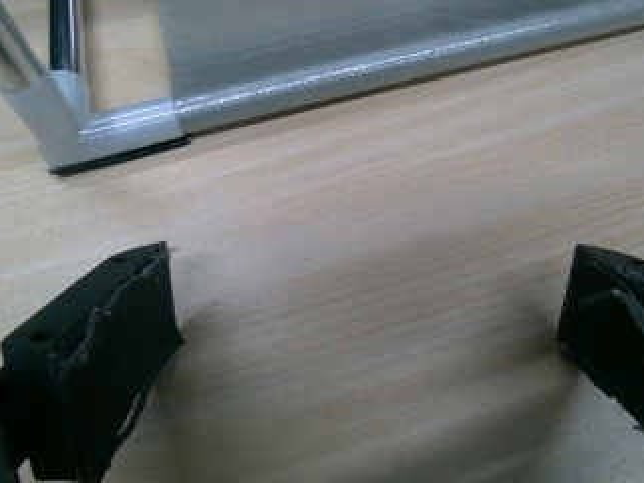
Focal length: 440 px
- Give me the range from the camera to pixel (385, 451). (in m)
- Looks like 0.090 m.
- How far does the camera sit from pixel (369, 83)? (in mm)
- Estimated at 129 mm.
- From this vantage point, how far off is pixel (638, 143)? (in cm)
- Estimated at 12.3 cm.
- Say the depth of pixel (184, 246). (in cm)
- 11.3 cm.
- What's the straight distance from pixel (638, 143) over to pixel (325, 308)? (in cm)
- Approximately 10.2 cm.
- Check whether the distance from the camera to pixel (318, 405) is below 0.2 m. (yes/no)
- yes
